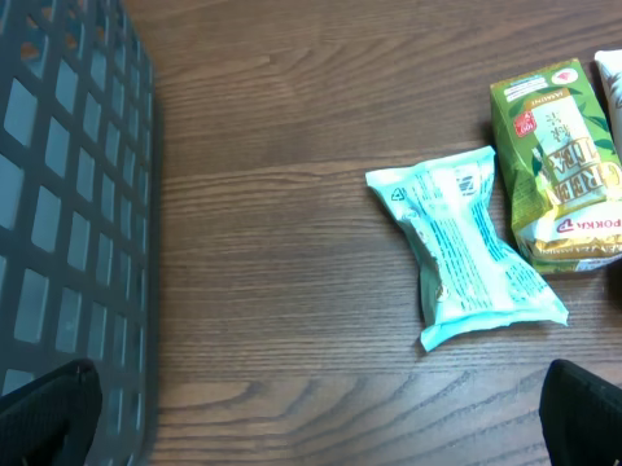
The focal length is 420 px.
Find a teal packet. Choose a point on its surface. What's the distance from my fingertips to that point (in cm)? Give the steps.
Where the fingertips would meet: at (308, 383), depth ≈ 9.5 cm
Teal packet: at (485, 291), depth ≈ 23.8 cm
Ahead = object depth - fingertip depth = 23.8 - 9.5 = 14.3 cm
Right of the fingertips ≈ 9.9 cm
Down from the fingertips ≈ -0.1 cm
Total distance = √(ahead² + right² + down²) = √(14.3² + 9.9² + (-0.1)²) = 17.4 cm
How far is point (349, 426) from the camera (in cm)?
25.4
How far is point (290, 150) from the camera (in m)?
0.342
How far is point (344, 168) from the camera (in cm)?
32.7
